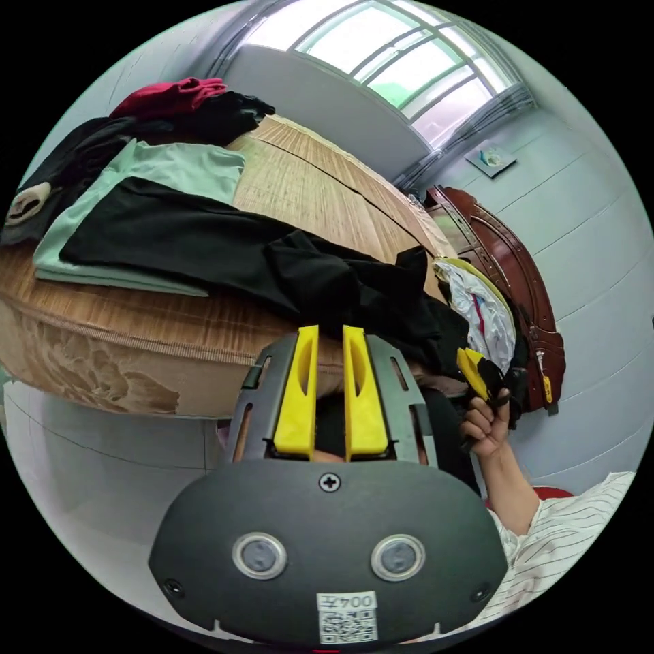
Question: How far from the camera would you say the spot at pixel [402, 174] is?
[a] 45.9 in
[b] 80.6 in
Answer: [b]

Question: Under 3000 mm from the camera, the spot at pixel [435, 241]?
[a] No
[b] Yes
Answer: [b]

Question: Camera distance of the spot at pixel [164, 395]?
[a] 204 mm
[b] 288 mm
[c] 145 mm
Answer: [a]

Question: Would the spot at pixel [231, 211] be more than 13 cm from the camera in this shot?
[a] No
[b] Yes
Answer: [b]

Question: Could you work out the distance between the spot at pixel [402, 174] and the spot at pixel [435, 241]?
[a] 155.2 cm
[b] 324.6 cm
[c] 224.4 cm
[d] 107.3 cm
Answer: [a]

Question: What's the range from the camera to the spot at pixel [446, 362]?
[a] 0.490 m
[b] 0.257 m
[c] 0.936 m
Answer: [a]

